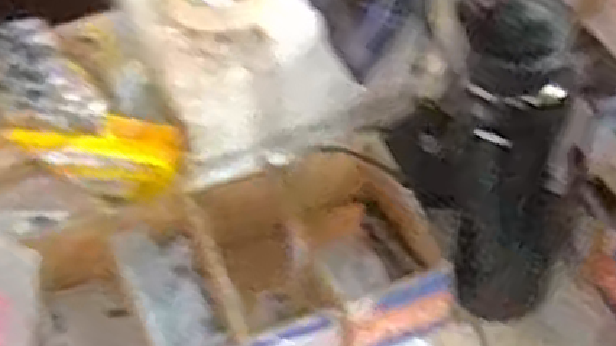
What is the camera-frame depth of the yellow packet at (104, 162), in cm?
85.5
